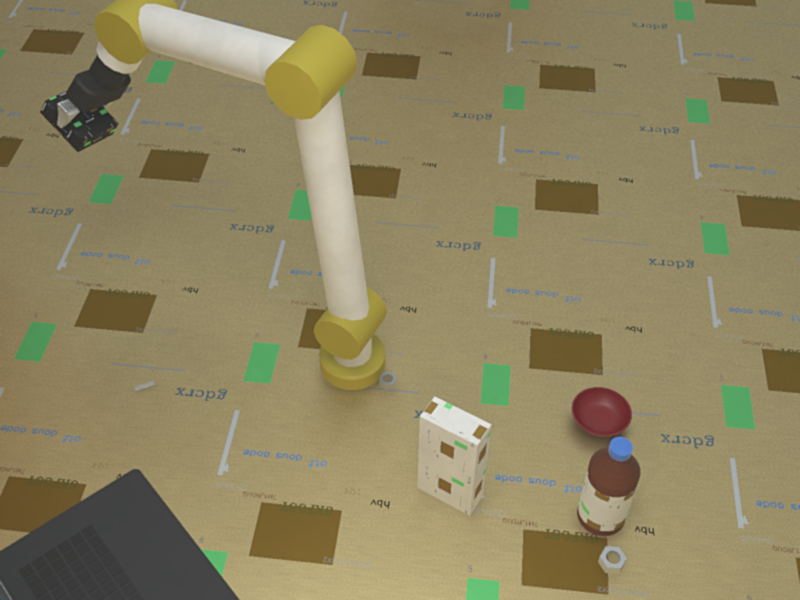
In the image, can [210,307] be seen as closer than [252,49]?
No

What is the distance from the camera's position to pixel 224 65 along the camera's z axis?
130.2 centimetres

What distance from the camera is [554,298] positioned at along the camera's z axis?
1.75 m

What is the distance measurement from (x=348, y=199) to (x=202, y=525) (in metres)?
0.51

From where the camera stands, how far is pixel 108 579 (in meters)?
1.38

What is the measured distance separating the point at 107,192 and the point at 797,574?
1.36m

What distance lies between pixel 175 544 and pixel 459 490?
1.333ft

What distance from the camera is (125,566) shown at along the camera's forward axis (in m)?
1.40

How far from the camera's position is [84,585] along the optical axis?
1.38 meters

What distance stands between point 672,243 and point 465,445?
709mm

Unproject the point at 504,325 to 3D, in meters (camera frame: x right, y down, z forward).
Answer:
(0.177, 0.043, 1.711)

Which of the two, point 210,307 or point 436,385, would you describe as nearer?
point 436,385

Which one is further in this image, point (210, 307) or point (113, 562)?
point (210, 307)

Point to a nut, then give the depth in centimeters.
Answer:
(615, 554), 141.7 centimeters

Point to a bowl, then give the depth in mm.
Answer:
[601, 411], 1587 mm

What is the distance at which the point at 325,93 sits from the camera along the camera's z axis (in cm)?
121.6

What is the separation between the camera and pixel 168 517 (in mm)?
1449

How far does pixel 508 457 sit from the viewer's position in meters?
1.53

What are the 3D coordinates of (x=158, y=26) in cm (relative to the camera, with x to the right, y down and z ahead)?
(-32.4, -36.7, 135.7)
